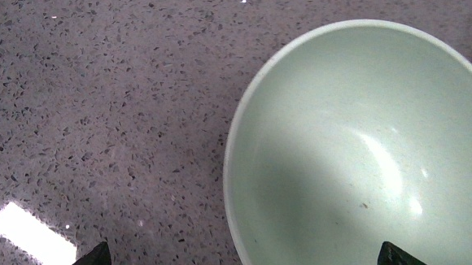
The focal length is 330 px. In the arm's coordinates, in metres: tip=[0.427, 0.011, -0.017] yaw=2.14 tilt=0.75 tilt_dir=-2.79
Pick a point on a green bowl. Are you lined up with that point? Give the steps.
Green bowl: at (347, 158)
Spot straight below the gripper: (201, 248)
Offset right in the image ≈ 0.077 m
Offset up in the image ≈ 0.048 m
Image right, in the arm's axes = (cos(yaw), sin(yaw)) = (cos(2.14), sin(2.14)) = (-0.539, 0.842)
Image up, in the arm's axes = (-sin(yaw), cos(yaw)) = (-0.842, -0.539)
Move = offset right · image right + offset up · image up = 0.077 · (-0.539, 0.842) + 0.048 · (-0.842, -0.539) = (-0.082, 0.039) m
Target = tip + move = (0.427, 0.011) + (-0.082, 0.039) = (0.345, 0.050) m
Distance to move = √((-0.082)² + 0.039²) = 0.091 m
Lined up (within 0.02 m)? 0.091 ≥ 0.02, so no
